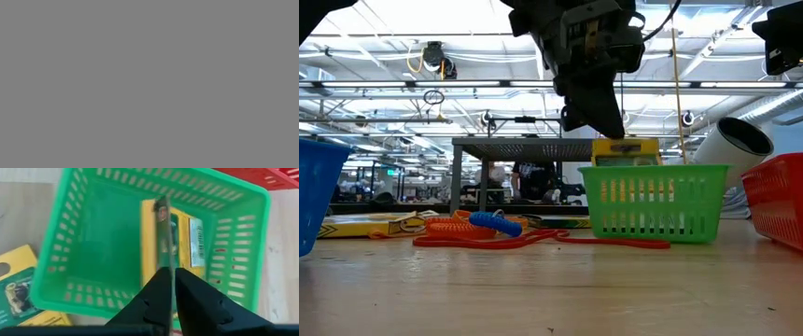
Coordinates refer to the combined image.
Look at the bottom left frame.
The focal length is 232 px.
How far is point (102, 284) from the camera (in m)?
0.189
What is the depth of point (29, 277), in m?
0.168
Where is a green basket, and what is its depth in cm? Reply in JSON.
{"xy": [80, 189], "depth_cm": 17.0}
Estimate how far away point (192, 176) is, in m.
0.171
